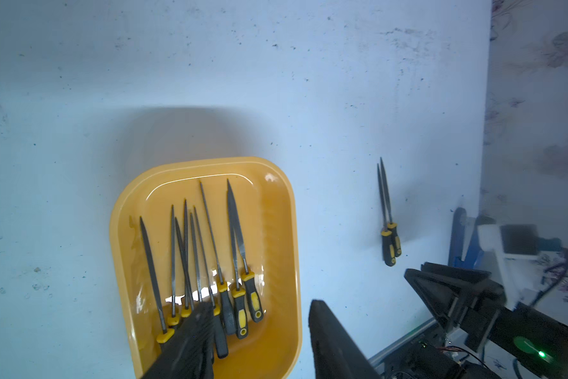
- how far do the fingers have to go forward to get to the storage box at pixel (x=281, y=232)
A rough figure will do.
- Approximately 6 in.
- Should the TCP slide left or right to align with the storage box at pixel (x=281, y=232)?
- Right.
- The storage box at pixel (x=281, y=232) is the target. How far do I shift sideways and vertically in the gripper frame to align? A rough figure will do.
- 1 in right, then 3 in down.
